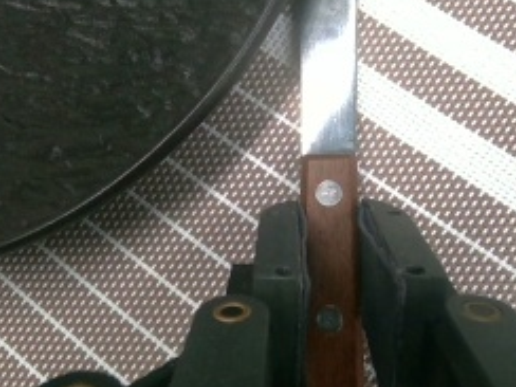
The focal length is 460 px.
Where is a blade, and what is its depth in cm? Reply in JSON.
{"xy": [328, 1], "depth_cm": 10.2}
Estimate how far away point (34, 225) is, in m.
0.098
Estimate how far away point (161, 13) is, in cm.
10.9
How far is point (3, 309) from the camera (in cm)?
12.1
